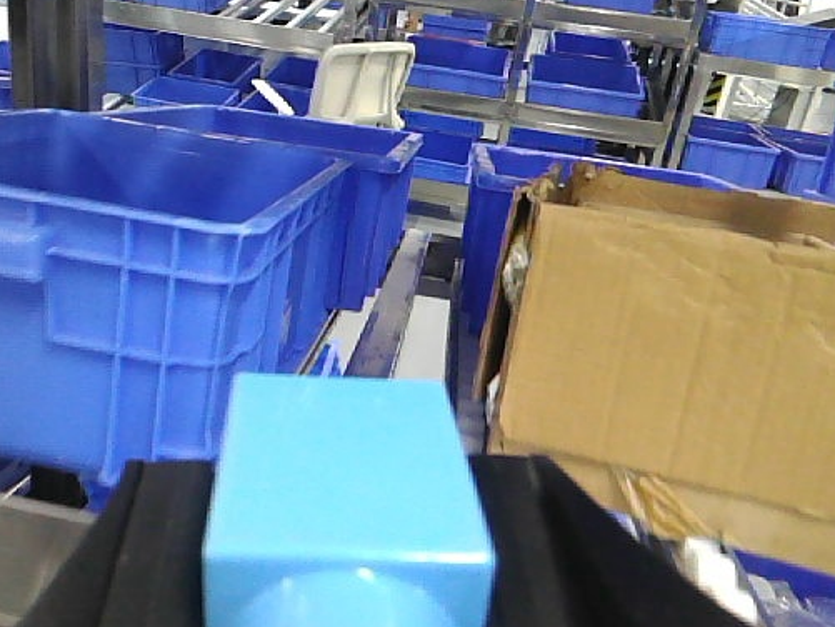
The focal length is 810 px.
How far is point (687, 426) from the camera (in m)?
0.496
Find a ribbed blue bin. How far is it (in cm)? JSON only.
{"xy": [24, 292], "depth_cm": 44.4}
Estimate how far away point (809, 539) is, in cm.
49.9
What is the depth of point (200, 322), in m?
0.430
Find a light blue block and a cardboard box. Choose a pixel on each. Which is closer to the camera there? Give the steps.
Light blue block: pixel (350, 559), depth ~ 8.1 cm
Cardboard box: pixel (684, 339), depth ~ 48.5 cm
Depths: 8.1 < 48.5
Closer: light blue block
